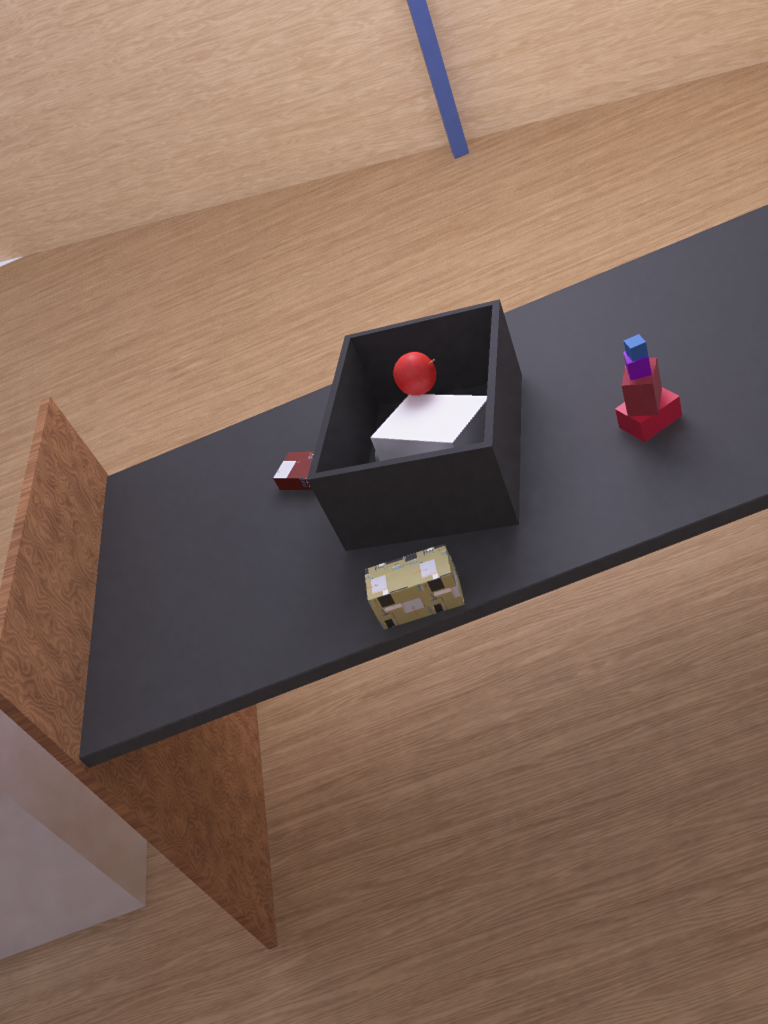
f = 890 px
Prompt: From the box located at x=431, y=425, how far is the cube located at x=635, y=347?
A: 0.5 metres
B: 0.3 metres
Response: B: 0.3 metres

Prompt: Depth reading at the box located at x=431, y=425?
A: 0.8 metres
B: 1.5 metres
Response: B: 1.5 metres

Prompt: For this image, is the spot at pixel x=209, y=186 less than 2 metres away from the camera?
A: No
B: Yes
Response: A: No

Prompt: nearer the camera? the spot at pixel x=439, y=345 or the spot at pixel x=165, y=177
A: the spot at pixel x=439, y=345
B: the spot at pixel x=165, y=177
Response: A: the spot at pixel x=439, y=345

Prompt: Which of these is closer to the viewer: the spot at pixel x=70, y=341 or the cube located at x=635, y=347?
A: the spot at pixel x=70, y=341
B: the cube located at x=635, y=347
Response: B: the cube located at x=635, y=347

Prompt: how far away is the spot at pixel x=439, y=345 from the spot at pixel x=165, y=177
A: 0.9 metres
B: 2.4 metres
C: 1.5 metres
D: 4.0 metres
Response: D: 4.0 metres

